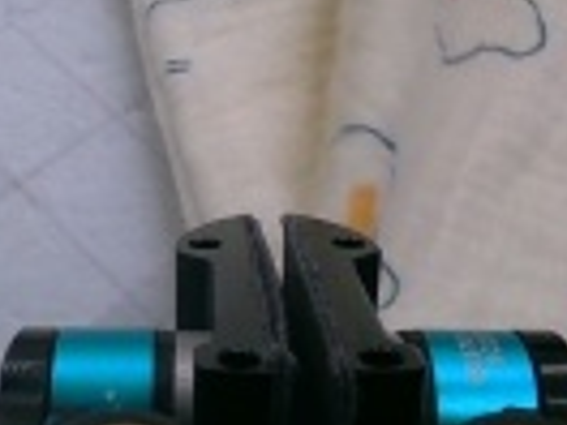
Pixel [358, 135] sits 0.137 meters from the camera.
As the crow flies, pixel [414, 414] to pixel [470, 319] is 0.051 meters.
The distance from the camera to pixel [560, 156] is 0.159 meters.
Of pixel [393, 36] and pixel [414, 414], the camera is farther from pixel [393, 36].
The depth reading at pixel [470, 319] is 0.125 meters.
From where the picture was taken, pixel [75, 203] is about 0.131 meters away.
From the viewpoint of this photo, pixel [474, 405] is 0.081 meters away.
